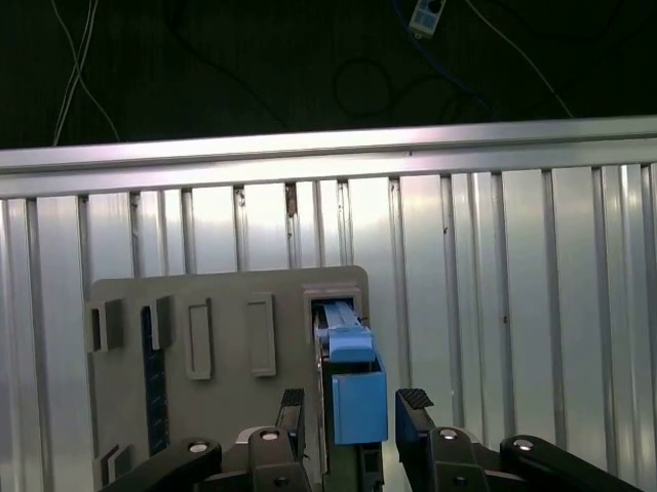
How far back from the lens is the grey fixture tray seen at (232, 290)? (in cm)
about 30.3 centimetres
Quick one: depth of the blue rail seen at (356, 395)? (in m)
about 0.153 metres
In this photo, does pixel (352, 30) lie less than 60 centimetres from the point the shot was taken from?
no
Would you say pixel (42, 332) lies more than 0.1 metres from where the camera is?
yes
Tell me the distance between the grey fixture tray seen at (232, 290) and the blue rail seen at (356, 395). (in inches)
about 6.8 inches
